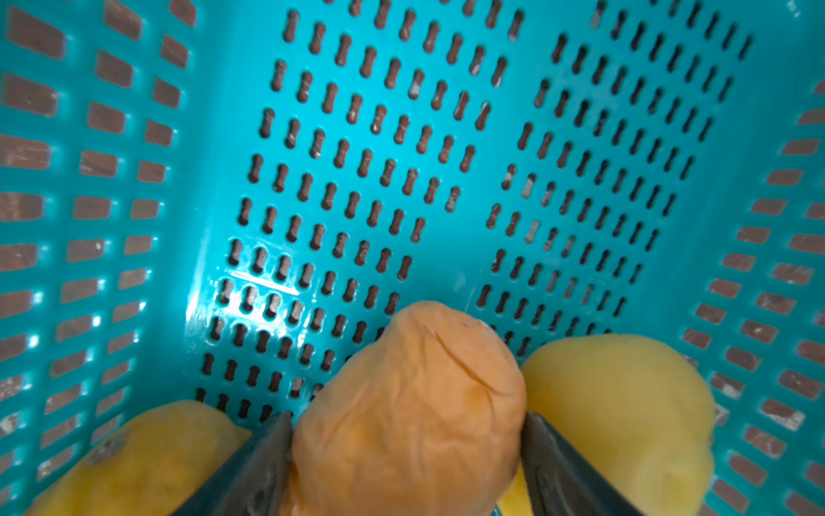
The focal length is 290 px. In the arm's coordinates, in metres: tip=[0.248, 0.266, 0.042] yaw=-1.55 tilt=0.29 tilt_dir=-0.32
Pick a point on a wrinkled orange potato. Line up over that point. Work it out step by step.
Wrinkled orange potato: at (411, 383)
Going straight down, the gripper lands at: (405, 425)
Offset right in the image ~ 0.000 m
Offset up in the image ~ 0.023 m
Image right, in the arm's axes = (cos(yaw), sin(yaw)) = (cos(-1.55), sin(-1.55)) = (0.021, -1.000)
Image up, in the arm's axes = (-sin(yaw), cos(yaw)) = (1.000, 0.021)
Move = offset right * image right + offset up * image up = 0.000 * (0.021, -1.000) + 0.023 * (1.000, 0.021) = (0.023, 0.000) m
New position = tip + move = (0.248, 0.266) + (0.023, 0.000) = (0.271, 0.266) m
Distance to move = sqrt(0.023**2 + 0.000**2) = 0.023 m
Already lined up (within 0.02 m)? 0.023 >= 0.02, so no
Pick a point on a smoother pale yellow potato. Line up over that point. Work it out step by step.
Smoother pale yellow potato: at (625, 401)
Going straight down, the gripper lands at: (405, 425)
Offset right in the image ~ 0.065 m
Offset up in the image ~ 0.014 m
Image right, in the arm's axes = (cos(yaw), sin(yaw)) = (cos(-1.55), sin(-1.55)) = (0.021, -1.000)
Image up, in the arm's axes = (-sin(yaw), cos(yaw)) = (1.000, 0.021)
Move = offset right * image right + offset up * image up = 0.065 * (0.021, -1.000) + 0.014 * (1.000, 0.021) = (0.015, -0.065) m
New position = tip + move = (0.248, 0.266) + (0.015, -0.065) = (0.263, 0.201) m
Distance to move = sqrt(0.015**2 + (-0.065)**2) = 0.067 m
Already lined up (within 0.02 m)? 0.067 >= 0.02, so no
